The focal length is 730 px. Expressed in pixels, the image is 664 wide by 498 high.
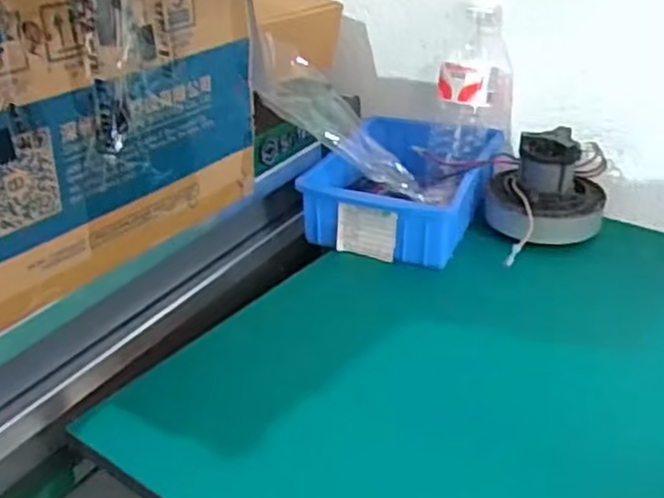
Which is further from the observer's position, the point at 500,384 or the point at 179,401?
the point at 500,384

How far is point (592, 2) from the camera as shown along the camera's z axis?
801 mm

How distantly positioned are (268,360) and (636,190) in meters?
0.480

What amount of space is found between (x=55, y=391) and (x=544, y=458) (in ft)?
1.338

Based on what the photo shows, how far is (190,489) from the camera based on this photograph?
0.520 m

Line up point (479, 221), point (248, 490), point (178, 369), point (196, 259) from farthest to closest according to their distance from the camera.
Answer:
point (479, 221), point (196, 259), point (178, 369), point (248, 490)

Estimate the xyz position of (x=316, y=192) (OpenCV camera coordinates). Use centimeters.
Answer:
(-1.7, -6.1, 78.7)

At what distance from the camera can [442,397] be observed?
2.075 feet

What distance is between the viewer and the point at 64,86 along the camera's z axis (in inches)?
17.02

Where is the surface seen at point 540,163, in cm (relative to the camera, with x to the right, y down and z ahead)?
(22.7, -9.4, 81.0)

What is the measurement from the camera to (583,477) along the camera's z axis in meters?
0.594

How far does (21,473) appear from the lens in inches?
23.59

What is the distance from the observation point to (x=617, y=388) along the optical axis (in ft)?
2.088

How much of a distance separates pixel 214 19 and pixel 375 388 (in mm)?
325

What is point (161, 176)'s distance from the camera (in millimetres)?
524

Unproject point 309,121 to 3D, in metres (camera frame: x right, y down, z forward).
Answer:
(-0.024, -0.139, 0.802)

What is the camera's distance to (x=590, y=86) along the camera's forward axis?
0.836m

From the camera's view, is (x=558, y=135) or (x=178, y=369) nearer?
(x=178, y=369)

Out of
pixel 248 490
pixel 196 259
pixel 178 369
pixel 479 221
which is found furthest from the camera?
pixel 479 221

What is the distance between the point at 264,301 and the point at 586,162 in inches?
15.22

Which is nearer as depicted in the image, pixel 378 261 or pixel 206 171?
pixel 206 171

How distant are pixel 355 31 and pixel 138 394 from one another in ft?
1.944

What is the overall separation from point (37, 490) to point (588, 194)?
0.628 meters
